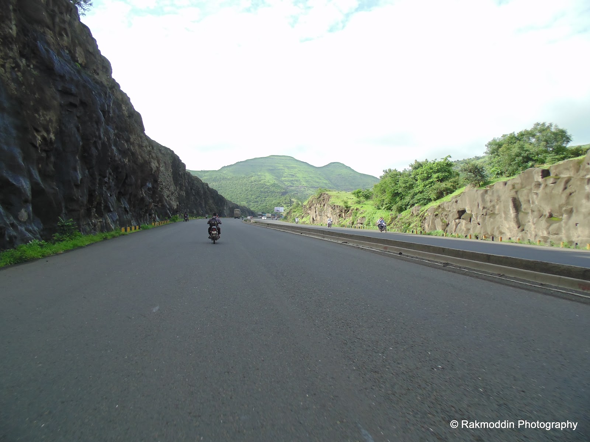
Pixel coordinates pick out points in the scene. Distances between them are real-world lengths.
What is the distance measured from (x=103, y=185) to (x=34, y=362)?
26.2 metres

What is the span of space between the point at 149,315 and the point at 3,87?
51.1 ft

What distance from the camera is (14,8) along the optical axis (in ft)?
54.3

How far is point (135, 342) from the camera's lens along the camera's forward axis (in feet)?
13.3

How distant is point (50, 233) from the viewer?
16.8 meters

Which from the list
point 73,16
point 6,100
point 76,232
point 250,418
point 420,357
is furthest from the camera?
point 73,16

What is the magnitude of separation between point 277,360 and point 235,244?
1516 centimetres

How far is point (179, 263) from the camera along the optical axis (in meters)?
10.9

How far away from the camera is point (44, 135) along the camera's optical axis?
667 inches

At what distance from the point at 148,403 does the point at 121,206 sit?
3341cm

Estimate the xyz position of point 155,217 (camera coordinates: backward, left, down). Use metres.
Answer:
(-48.91, 20.20, -0.51)

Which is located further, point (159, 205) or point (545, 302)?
point (159, 205)

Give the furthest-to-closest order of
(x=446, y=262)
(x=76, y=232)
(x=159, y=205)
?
(x=159, y=205), (x=76, y=232), (x=446, y=262)

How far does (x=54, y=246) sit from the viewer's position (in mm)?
14633

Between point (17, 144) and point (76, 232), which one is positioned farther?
point (76, 232)

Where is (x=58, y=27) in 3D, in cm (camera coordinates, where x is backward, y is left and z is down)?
(-2159, 1510, -1233)

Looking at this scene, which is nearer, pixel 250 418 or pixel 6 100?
pixel 250 418

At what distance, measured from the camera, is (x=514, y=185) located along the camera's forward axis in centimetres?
2947

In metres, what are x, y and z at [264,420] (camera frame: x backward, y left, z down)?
(-2.51, 0.22, 1.48)

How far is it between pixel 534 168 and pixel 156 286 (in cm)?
3088

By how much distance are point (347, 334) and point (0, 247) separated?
13.5 meters

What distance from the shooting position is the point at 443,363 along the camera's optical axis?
3520 mm

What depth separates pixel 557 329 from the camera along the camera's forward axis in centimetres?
464
